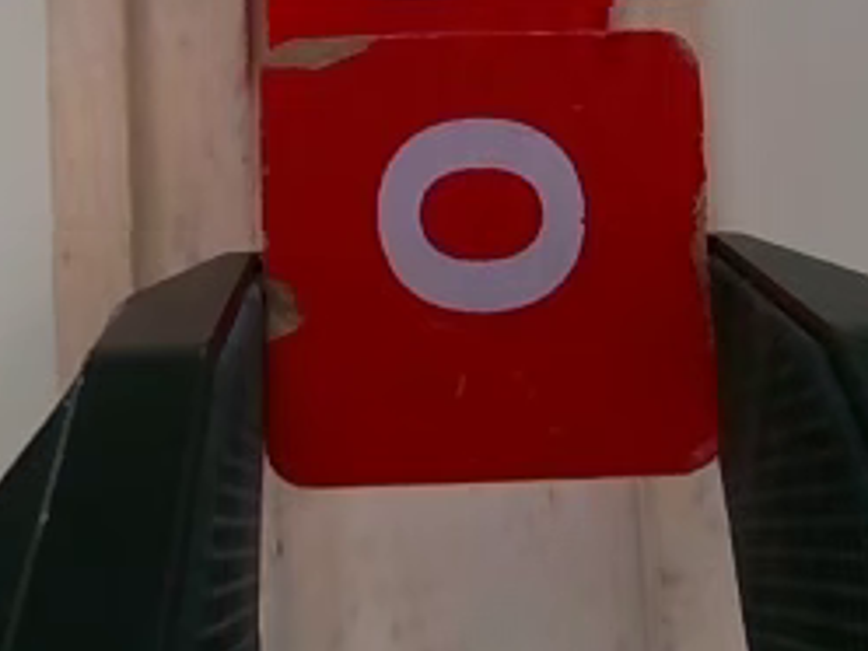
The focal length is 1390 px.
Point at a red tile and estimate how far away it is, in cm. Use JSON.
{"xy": [488, 288], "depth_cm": 9.5}
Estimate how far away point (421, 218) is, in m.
0.096
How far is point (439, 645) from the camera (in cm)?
11.0
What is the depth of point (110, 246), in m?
0.117
